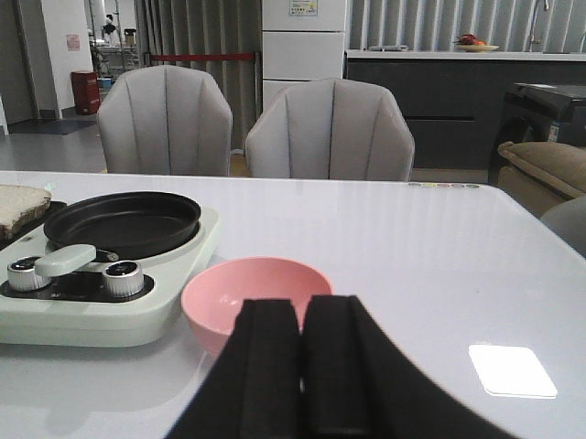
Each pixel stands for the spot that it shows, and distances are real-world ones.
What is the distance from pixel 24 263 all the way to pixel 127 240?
0.118 meters

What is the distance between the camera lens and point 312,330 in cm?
9.9

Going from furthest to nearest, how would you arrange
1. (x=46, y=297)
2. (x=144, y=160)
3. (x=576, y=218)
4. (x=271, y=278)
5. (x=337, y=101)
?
(x=144, y=160), (x=337, y=101), (x=576, y=218), (x=271, y=278), (x=46, y=297)

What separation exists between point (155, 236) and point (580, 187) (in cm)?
121.1

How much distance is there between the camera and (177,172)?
186.0cm

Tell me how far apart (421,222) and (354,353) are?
65.1cm

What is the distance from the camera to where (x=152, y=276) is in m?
0.424

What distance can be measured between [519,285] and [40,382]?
506 millimetres

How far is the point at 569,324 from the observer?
46.3 centimetres

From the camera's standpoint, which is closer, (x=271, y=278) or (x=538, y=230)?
(x=271, y=278)

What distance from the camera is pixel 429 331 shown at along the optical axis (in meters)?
0.448

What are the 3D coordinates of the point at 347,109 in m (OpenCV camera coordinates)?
(0.171, -0.299, 1.354)

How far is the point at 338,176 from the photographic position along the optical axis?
4.525 ft

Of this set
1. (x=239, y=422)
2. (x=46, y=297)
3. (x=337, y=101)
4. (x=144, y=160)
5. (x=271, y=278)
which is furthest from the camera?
(x=144, y=160)

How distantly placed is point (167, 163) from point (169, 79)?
33.3 cm

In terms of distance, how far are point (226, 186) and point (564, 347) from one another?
61.4 centimetres

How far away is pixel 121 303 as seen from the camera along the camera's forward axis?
1.249ft

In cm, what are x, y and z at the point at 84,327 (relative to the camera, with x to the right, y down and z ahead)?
(-16.8, 9.7, 37.0)

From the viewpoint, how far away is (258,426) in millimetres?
73

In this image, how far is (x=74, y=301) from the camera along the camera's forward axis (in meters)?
0.384

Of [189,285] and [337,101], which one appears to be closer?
[189,285]

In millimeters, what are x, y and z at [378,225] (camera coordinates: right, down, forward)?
(137, 26, 703)

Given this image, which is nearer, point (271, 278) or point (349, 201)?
point (271, 278)
